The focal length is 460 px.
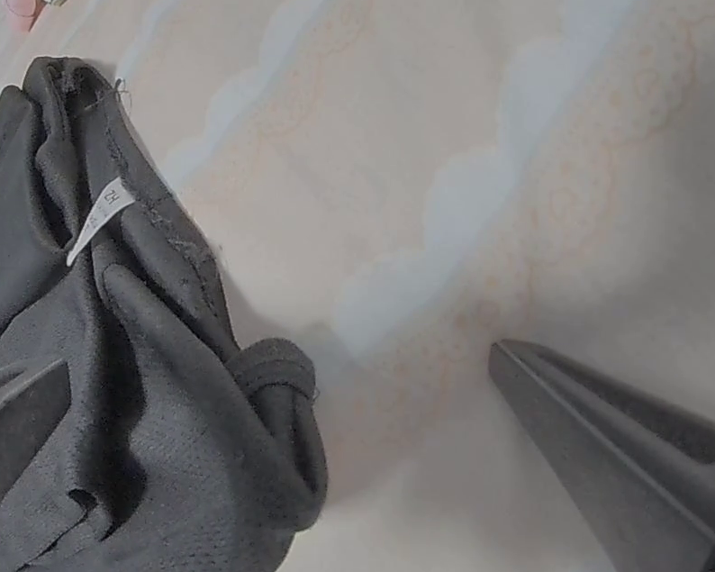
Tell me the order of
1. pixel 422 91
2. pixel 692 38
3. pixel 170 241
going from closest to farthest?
pixel 692 38
pixel 422 91
pixel 170 241

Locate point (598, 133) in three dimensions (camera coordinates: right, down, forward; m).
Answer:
(0.046, -0.025, 0.082)

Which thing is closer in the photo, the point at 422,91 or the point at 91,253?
the point at 422,91

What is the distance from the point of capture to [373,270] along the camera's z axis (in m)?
0.103

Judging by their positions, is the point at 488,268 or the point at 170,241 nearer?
the point at 488,268

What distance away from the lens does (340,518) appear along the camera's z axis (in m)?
0.100

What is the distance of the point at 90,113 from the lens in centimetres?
16.2

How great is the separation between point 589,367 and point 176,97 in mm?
145

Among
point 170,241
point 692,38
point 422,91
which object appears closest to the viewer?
point 692,38

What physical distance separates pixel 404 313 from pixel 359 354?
13 millimetres

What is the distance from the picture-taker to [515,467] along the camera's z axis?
0.086 metres

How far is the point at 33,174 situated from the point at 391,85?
0.147 m

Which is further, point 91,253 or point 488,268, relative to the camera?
point 91,253

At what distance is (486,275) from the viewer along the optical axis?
0.298 feet

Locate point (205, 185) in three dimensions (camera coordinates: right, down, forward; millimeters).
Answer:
(-45, -29, 132)

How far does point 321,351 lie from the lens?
0.107m

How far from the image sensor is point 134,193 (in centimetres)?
13.9

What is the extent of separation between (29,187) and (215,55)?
93mm

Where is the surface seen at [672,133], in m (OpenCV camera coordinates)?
(0.058, -0.023, 0.075)

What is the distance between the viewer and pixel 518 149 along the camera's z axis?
0.292 feet

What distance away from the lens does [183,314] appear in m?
0.120

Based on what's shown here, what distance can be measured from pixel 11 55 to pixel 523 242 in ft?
1.226
